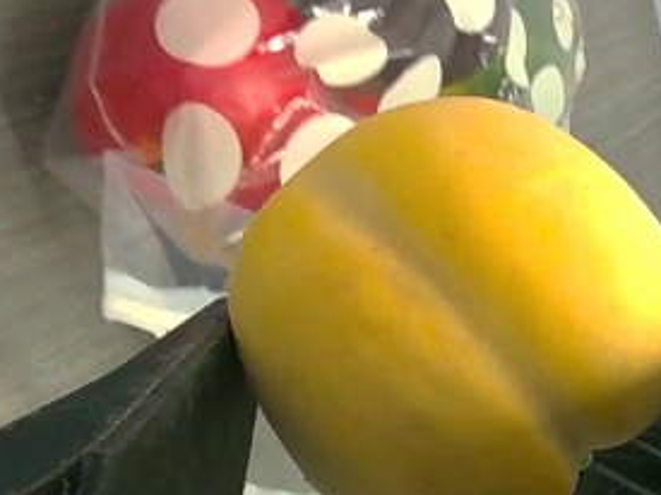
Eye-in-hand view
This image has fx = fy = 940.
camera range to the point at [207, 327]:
132 millimetres
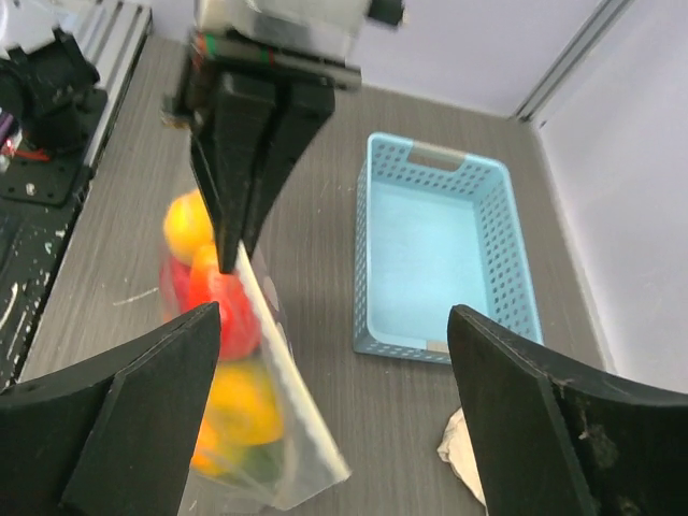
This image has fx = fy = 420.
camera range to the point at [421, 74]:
790 millimetres
